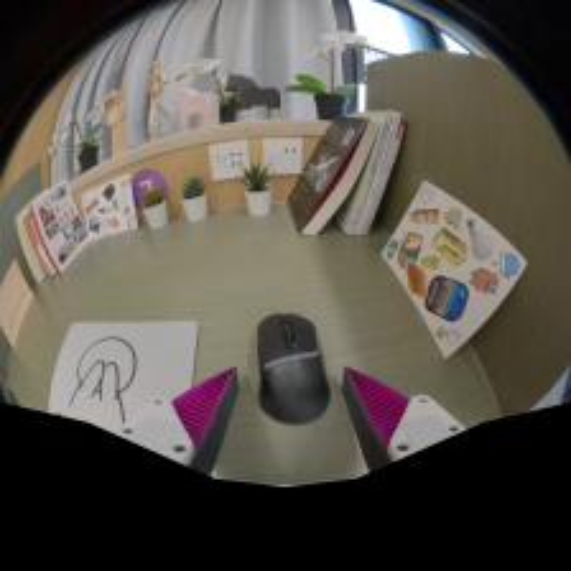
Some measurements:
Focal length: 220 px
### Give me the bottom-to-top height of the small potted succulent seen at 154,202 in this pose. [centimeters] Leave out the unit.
8.3

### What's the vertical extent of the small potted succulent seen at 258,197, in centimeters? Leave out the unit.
10.1

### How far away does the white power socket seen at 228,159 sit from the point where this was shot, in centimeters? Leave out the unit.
42.2

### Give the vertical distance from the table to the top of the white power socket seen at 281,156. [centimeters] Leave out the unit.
15.3

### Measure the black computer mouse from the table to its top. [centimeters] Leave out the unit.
3.7

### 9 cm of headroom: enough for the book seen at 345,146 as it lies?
no

